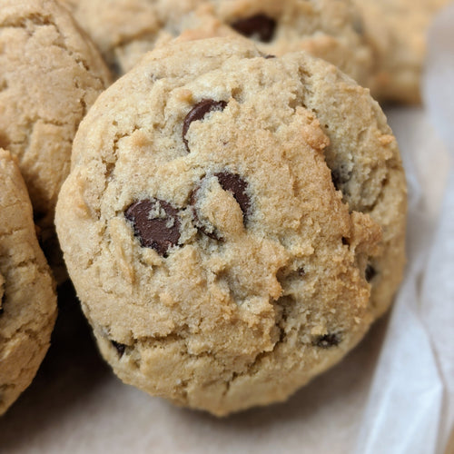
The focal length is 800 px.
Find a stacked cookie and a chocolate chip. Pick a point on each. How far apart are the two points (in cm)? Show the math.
Stacked cookie: pixel (231, 222), depth ≈ 15.0 cm
Chocolate chip: pixel (154, 223), depth ≈ 15.1 cm
Offset in the image plane ≈ 1.4 cm
Depth offset = 15.1 - 15.0 = 0.1 cm
Total distance = √(offset in the image plane² + depth offset²) = √(1.4² + 0.1²) = 1.4 cm
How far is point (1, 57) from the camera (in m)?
0.167
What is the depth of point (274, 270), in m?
0.151
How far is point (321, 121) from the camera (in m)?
0.161
